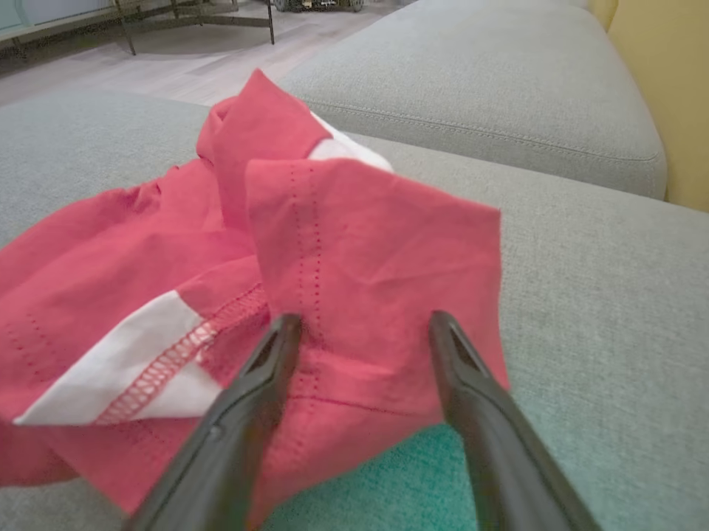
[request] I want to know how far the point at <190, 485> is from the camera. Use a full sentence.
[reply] The estimated depth of the point at <190, 485> from the camera is 5.9 cm.
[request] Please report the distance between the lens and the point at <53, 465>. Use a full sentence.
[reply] The depth of the point at <53, 465> is 8.7 cm.
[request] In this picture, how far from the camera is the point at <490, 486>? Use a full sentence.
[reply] The point at <490, 486> lies at roughly 6.2 cm from the camera.
